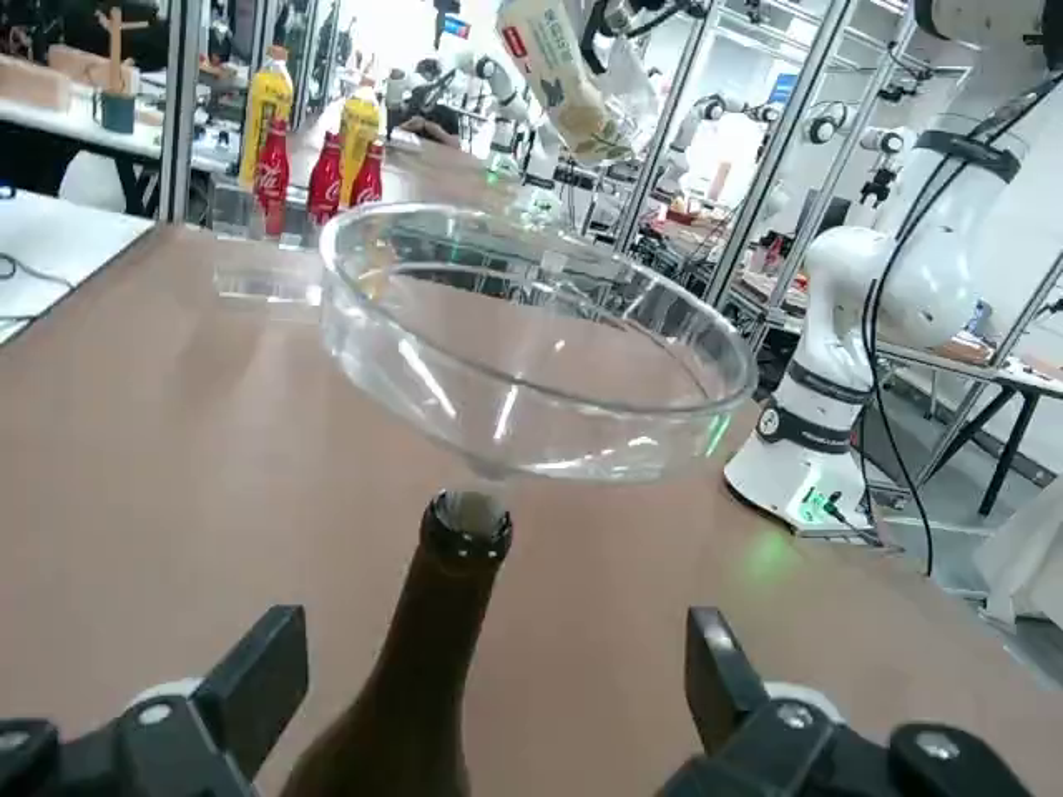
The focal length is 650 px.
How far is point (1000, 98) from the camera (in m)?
0.683
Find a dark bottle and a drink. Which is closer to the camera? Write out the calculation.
Dark bottle: pixel (392, 746), depth ≈ 23.3 cm
Drink: pixel (326, 178), depth ≈ 116.4 cm
Compare the depths: 23.3 < 116.4
Closer to the camera: dark bottle
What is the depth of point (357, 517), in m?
0.642
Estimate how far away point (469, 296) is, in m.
0.214
